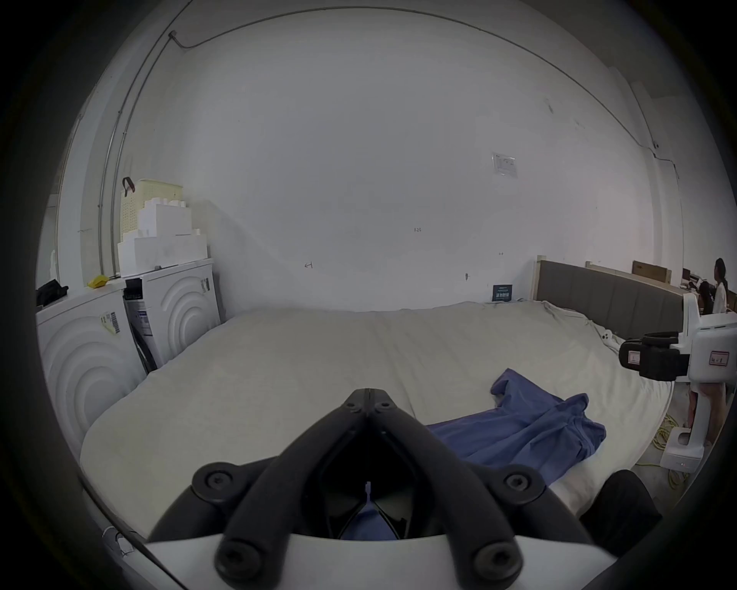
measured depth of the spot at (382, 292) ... 130.8 cm
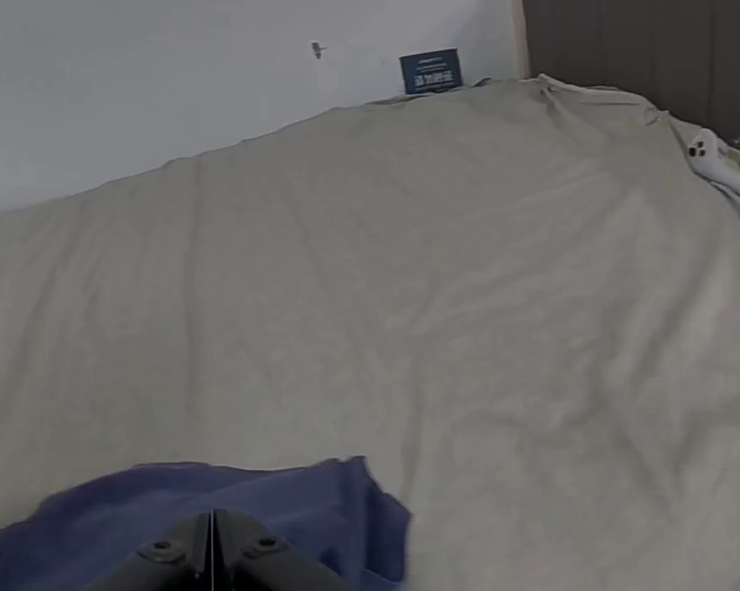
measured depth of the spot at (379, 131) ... 95.7 cm
